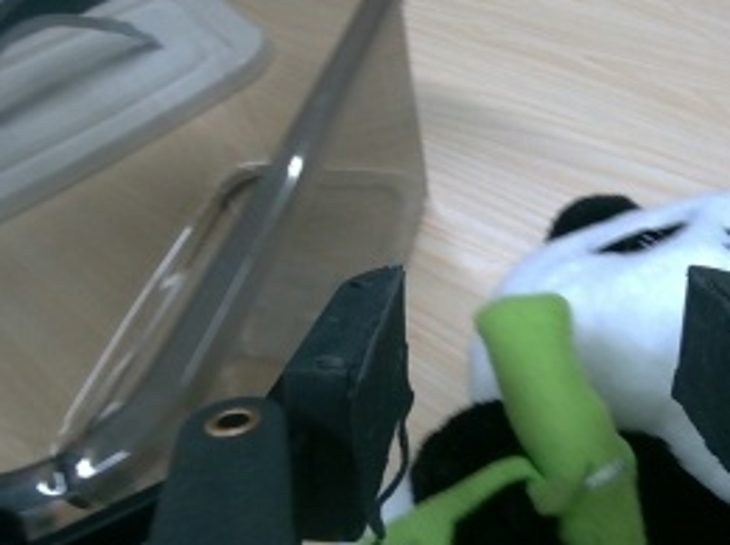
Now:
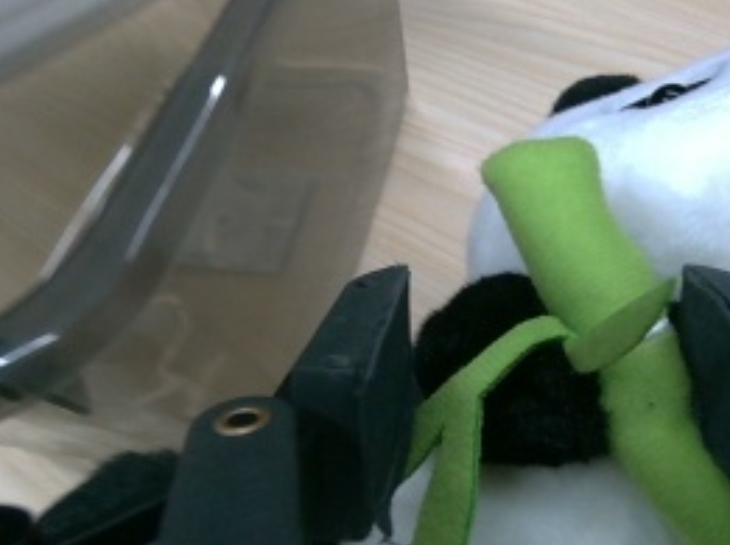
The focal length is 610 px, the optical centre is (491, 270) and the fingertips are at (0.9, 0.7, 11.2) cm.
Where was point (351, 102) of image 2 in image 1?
[377, 202]
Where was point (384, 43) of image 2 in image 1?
[407, 148]
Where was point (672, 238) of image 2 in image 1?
[635, 382]
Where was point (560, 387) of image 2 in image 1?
[524, 522]
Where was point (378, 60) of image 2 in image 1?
[402, 164]
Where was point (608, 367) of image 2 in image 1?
[563, 509]
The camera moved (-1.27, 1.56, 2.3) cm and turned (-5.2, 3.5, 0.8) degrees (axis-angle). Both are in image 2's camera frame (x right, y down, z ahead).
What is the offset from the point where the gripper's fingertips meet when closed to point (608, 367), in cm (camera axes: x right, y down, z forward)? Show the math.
Same point in image 1: (563, 509)
Lens distortion: small
Without the rotation = (563, 509) rotated by (5.2, -3.5, -0.8) degrees = (527, 445)
Parallax in x = 527 − 608 = -81 px
Pixels from centre = 527 − 491 = 36 px
Depth = (focal length × move right − pixels from centre × move ahead) ÷ parallax = (610 × (-1.27) − 36 × 2.3) ÷ (-81) = (-774.7 − 82.8) ÷ (-81) = -857.5 ÷ (-81) = 10.6 cm
Right of the camera = (x − centre x) × depth ÷ focal length = (608 − 491) × 10.6 ÷ 610 = 2.0 cm
Down from the camera = (y − centre y) × depth ÷ focal length = (367 − 270) × 10.6 ÷ 610 = 1.7 cm
From the fingertips = (right, down, depth) − fingertips = (2.0, 1.7, 10.6) − (0.9, 0.7, 11.2) = (1.1, 1.0, -0.6) cm
Between the fingers? yes
